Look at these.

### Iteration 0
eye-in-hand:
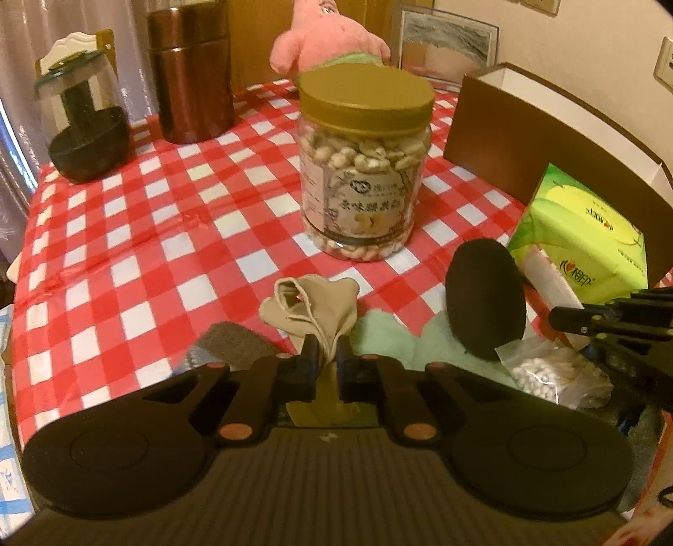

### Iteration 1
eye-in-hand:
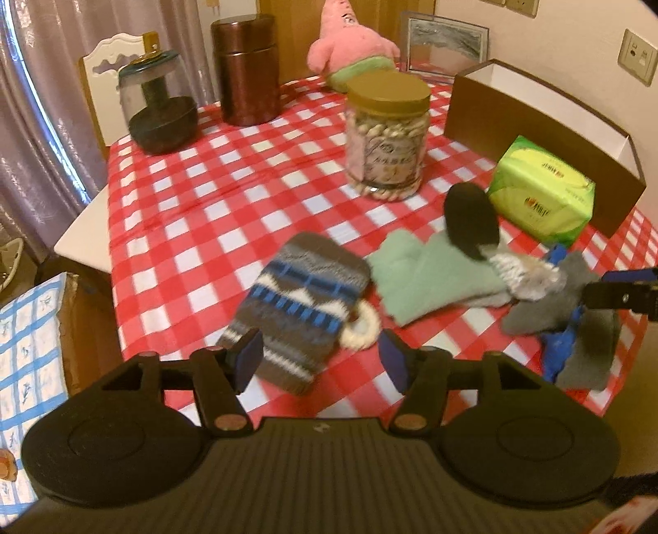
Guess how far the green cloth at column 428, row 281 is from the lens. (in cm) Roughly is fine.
Roughly 25 centimeters.
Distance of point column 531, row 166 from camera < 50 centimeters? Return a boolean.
True
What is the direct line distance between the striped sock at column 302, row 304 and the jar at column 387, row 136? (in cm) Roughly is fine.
Roughly 19 centimeters.
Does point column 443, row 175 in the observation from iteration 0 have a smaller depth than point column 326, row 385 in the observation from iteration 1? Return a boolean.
False
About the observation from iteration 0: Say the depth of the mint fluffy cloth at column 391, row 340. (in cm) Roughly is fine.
Roughly 21 centimeters.
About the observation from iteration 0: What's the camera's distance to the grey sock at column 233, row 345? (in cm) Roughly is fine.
Roughly 18 centimeters.
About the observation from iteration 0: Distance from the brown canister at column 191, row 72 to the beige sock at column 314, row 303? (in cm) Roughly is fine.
Roughly 33 centimeters.
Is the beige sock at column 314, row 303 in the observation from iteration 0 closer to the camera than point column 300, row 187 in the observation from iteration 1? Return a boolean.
True
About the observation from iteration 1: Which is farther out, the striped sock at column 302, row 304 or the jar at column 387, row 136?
The jar.
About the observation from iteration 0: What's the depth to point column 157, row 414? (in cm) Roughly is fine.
Roughly 6 centimeters.
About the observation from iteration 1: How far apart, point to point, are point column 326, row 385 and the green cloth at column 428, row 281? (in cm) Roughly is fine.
Roughly 12 centimeters.
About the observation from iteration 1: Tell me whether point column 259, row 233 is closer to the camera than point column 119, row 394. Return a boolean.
False
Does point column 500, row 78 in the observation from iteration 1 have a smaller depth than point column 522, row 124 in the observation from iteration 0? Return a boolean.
False
